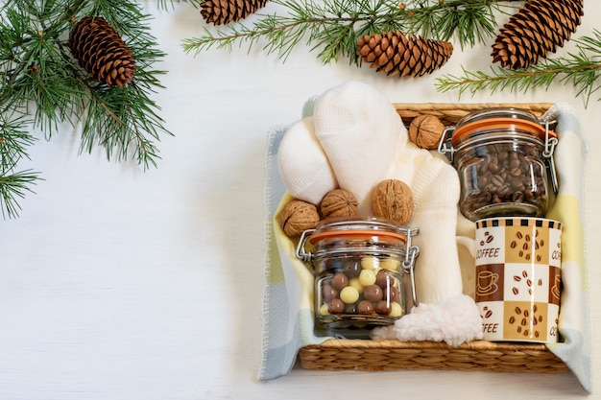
The wicker basket at (435, 350): how wide? Reply in plain English.
From the image, the width of the wicker basket at (435, 350) is estimated at 23.3cm.
For this image, determine the depth of the ceramic coffee mug at (518, 278). Reply in plain English.
From where the picture was taken, the ceramic coffee mug at (518, 278) is about 96.2cm away.
Would a 10cm slot accommodate the ceramic coffee mug at (518, 278) widthwise? Yes or no?
Yes
For my lab report, what is the width of the gift box with items at (400, 243)? Reply in plain English.
Width-wise, the gift box with items at (400, 243) comes in at 29.6cm.
Measure how far the ceramic coffee mug at (518, 278) and the gift box with items at (400, 243) are from each other. Reply in plain English.
Straight-line distance, the ceramic coffee mug at (518, 278) to the gift box with items at (400, 243): 10.6cm.
How much length does the ceramic coffee mug at (518, 278) have? Reply in plain English.
Measured along its longest side, the ceramic coffee mug at (518, 278) is about 10.4cm.
